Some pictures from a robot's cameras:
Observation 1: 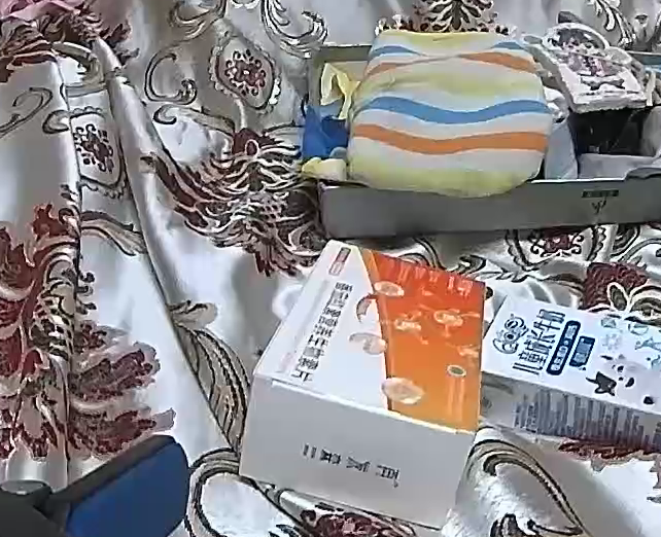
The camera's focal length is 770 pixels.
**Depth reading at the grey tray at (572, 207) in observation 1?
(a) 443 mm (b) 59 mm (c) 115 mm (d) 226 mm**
(a) 443 mm

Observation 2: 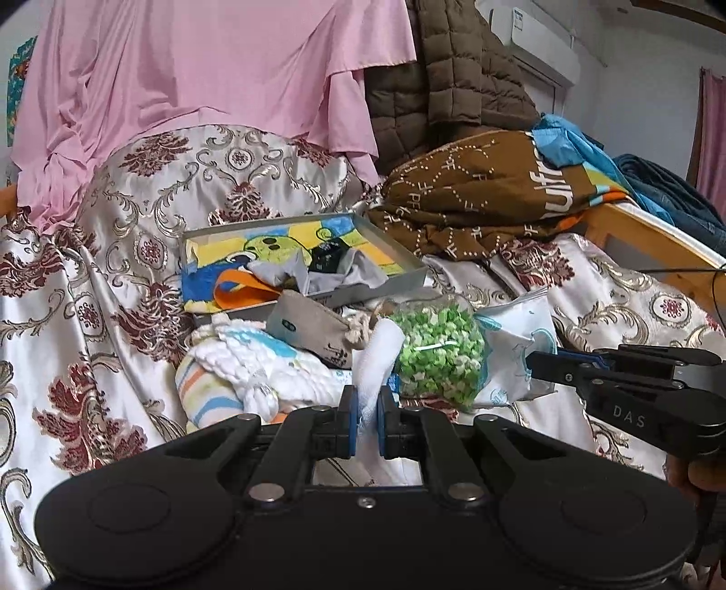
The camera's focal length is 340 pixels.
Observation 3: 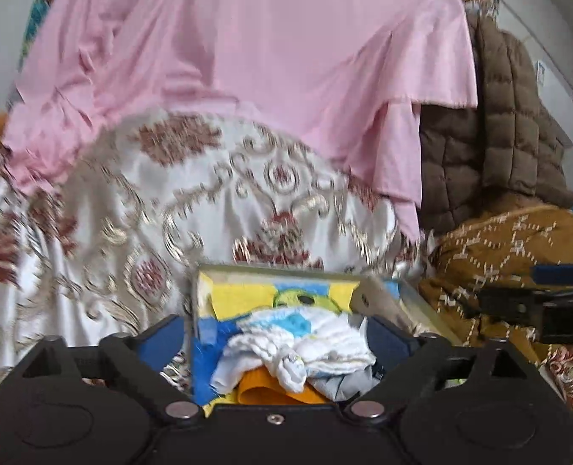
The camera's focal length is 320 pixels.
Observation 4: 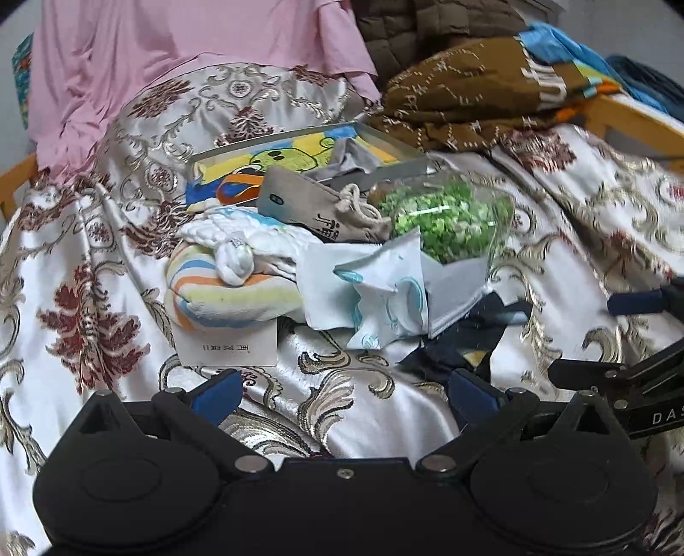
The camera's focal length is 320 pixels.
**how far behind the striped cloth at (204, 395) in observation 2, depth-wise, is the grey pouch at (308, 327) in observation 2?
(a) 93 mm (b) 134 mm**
(a) 93 mm

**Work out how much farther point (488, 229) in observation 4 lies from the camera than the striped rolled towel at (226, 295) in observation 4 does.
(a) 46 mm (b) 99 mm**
(b) 99 mm

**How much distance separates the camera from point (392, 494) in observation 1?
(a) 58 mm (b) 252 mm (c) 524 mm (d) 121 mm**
(b) 252 mm

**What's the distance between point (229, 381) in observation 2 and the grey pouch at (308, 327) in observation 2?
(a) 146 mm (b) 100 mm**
(b) 100 mm

